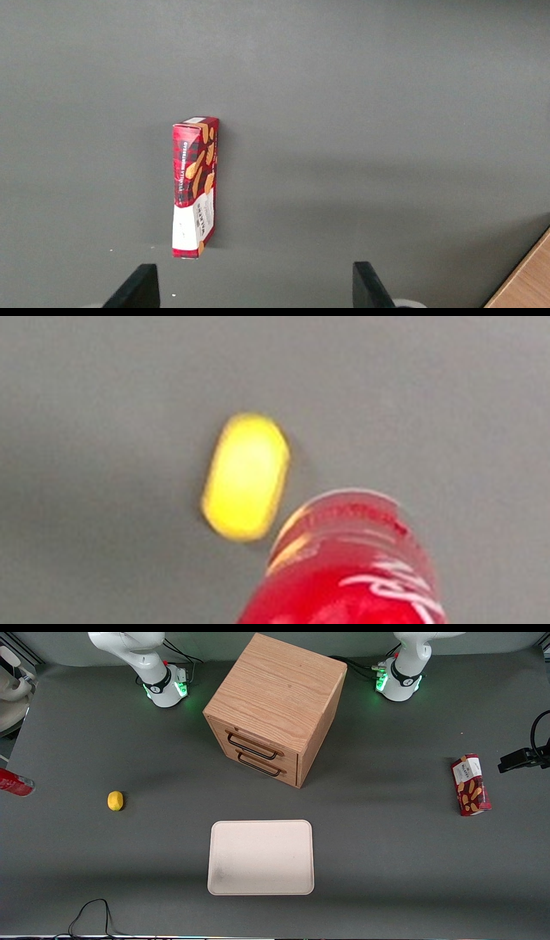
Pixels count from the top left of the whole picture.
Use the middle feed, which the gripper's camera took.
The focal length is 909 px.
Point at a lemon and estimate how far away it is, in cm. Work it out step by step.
Location: (246, 474)
Edge pixels: (230, 537), (263, 415)
Span in pixels = sqrt((263 - 230)^2 + (537 - 415)^2) = 126 px
Real span: about 8.1 cm
Depth = focal length * real span / span in pixels = 909 * 8.1 / 126 = 58.4 cm
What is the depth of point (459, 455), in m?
0.615
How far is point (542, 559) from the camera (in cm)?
62.5
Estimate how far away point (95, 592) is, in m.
0.624
